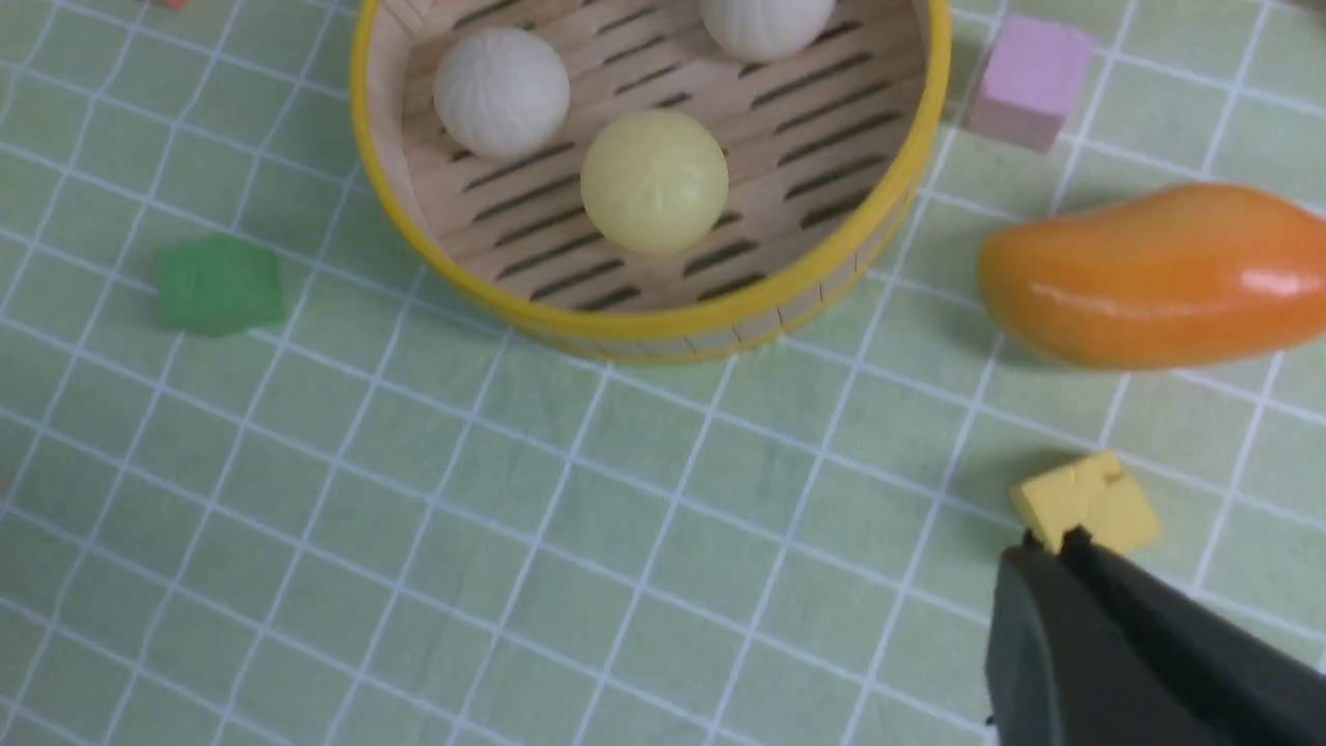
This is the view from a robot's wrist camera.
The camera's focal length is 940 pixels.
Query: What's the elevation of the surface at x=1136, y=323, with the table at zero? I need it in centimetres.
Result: 4.2 cm
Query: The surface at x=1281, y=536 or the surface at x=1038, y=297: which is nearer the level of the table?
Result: the surface at x=1281, y=536
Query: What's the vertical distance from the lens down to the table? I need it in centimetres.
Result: 37.8 cm
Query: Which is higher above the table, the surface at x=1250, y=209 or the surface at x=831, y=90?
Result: the surface at x=1250, y=209
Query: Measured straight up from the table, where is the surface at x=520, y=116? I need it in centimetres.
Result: 5.7 cm
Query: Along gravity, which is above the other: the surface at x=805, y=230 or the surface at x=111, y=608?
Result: the surface at x=805, y=230
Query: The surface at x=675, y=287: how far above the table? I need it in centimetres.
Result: 2.6 cm
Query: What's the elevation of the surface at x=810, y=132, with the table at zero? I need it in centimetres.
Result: 2.6 cm
